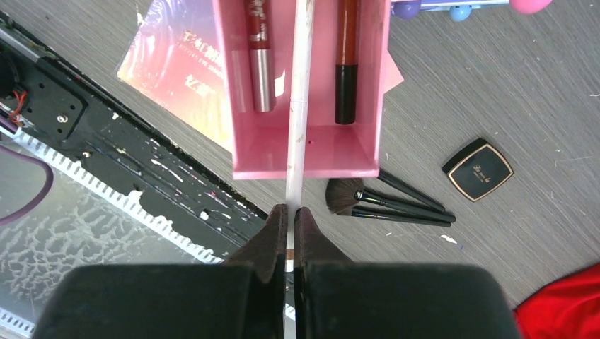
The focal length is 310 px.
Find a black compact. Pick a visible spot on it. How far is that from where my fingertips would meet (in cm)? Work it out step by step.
Where the fingertips would meet: at (290, 210), depth ≈ 14.9 cm
Black compact: at (477, 169), depth ≈ 38.6 cm
Ahead = object depth − fingertip depth = 38.6 − 14.9 = 23.7 cm
Right of the fingertips ≈ 23.3 cm
Down from the fingertips ≈ -2.3 cm
Total distance = √(ahead² + right² + down²) = √(23.7² + 23.3² + (-2.3)²) = 33.3 cm
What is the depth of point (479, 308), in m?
0.03
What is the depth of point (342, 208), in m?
0.43
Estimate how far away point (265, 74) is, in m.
0.19
